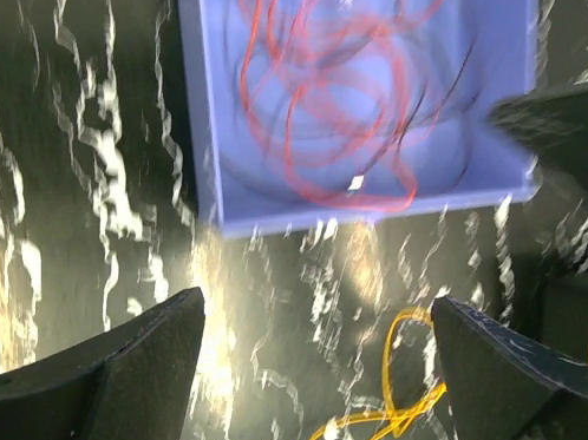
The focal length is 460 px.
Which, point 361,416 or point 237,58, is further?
point 361,416

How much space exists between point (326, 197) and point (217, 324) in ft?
0.393

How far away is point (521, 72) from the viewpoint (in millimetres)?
316

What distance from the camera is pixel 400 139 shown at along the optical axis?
1.166 ft

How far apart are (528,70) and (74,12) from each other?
289 millimetres

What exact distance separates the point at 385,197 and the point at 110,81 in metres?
0.204

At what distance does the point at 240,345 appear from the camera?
0.331 metres

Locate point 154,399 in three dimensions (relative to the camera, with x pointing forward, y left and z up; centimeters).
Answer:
(10.5, 3.2, -4.1)

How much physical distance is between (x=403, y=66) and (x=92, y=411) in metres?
0.332

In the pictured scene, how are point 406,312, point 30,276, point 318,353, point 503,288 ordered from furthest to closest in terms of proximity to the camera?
point 503,288 → point 406,312 → point 318,353 → point 30,276

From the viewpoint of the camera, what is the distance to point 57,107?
0.277 m

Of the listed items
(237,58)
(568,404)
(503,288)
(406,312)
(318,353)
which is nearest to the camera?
(568,404)

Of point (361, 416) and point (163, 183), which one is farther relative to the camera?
point (361, 416)

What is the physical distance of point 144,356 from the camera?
0.100 metres

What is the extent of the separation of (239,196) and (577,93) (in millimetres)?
208

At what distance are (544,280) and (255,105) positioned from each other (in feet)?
1.093

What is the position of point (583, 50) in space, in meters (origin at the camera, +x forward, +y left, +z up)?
(0.429, -0.279, 0.164)

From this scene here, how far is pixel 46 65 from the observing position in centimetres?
27.4

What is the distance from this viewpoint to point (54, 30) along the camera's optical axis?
0.897 feet

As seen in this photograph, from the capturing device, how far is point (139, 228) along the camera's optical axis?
11.79 inches

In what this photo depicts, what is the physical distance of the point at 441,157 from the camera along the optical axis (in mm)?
371

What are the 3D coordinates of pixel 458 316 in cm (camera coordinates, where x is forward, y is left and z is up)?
(12.0, -4.4, -2.6)

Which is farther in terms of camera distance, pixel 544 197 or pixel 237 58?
pixel 544 197
